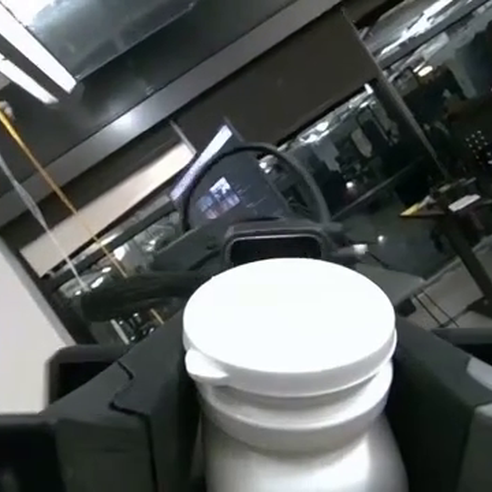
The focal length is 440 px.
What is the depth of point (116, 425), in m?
0.054
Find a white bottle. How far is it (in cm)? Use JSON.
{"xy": [290, 340], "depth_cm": 7.6}
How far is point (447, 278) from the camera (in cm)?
334.5
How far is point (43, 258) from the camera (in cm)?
346.2
